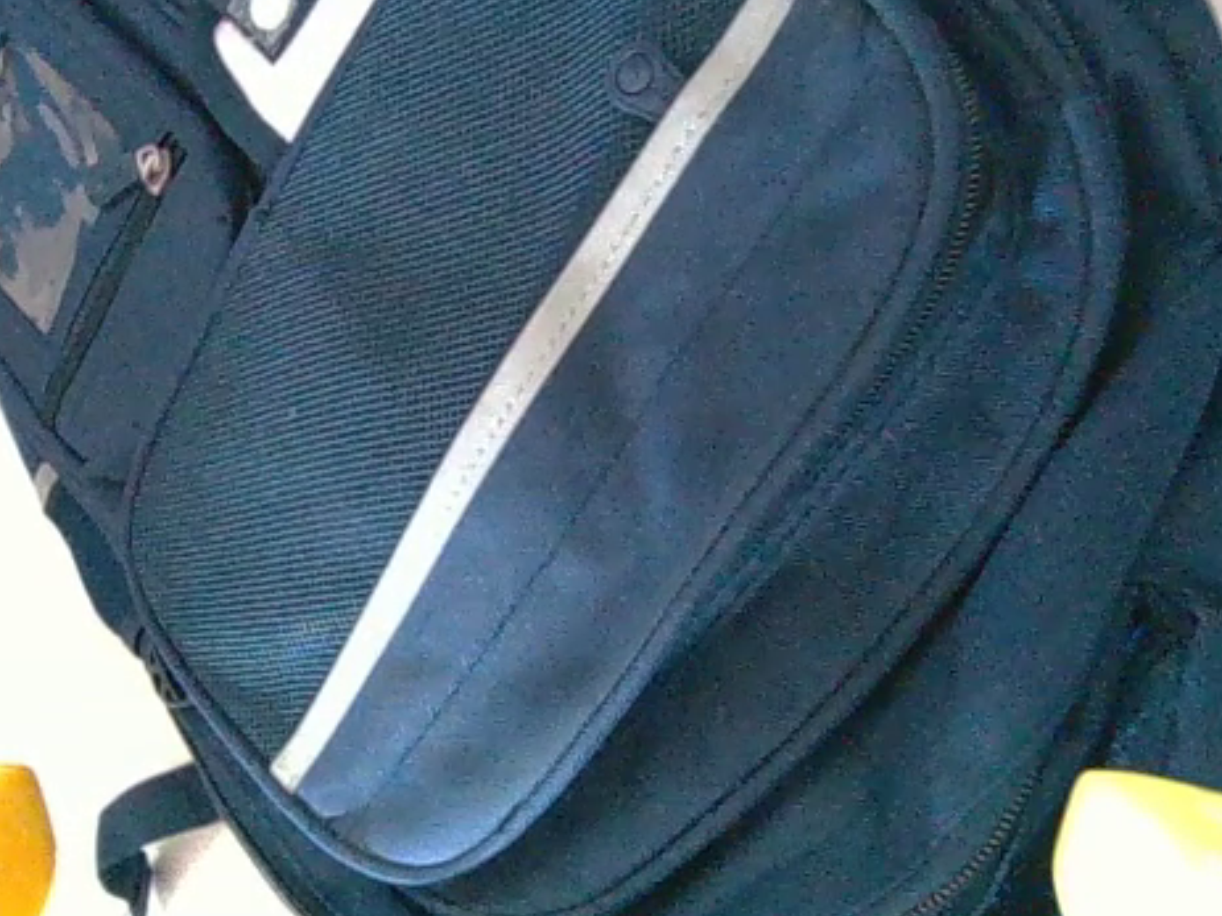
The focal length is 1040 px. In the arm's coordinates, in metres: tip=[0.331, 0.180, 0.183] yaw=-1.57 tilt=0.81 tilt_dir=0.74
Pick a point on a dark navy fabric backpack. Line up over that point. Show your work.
Dark navy fabric backpack: pixel (618, 315)
Where the gripper would land: (926, 688)
Offset right in the image ≈ -0.051 m
Offset up in the image ≈ 0.072 m
Image right, in the arm's axes = (cos(yaw), sin(yaw)) = (cos(-1.57), sin(-1.57)) = (0.001, -1.000)
Image up, in the arm's axes = (-sin(yaw), cos(yaw)) = (1.000, 0.001)
Move = offset right × image right + offset up × image up = -0.051 × (0.001, -1.000) + 0.072 × (1.000, 0.001) = (0.072, 0.051) m
Goal = tip + move = (0.331, 0.180) + (0.072, 0.051) = (0.403, 0.231) m
Length of the move = √(0.072² + 0.051²) = 0.088 m
Lined up before the move (within 0.02 m)? 0.088 ≥ 0.02, so no
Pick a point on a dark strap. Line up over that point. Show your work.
Dark strap: pixel (162, 806)
Where the gripper would land: (926, 688)
Offset right in the image ≈ -0.275 m
Offset up in the image ≈ -0.067 m
Image right, in the arm's axes = (cos(yaw), sin(yaw)) = (cos(-1.57), sin(-1.57)) = (0.001, -1.000)
Image up, in the arm's axes = (-sin(yaw), cos(yaw)) = (1.000, 0.001)
Move = offset right × image right + offset up × image up = -0.275 × (0.001, -1.000) + (-0.067) × (1.000, 0.001) = (-0.067, 0.275) m
Goal = tip + move = (0.331, 0.180) + (-0.067, 0.275) = (0.264, 0.455) m
Length of the move = √((-0.067)² + 0.275²) = 0.283 m
Lined up before the move (within 0.02 m)? 0.283 ≥ 0.02, so no
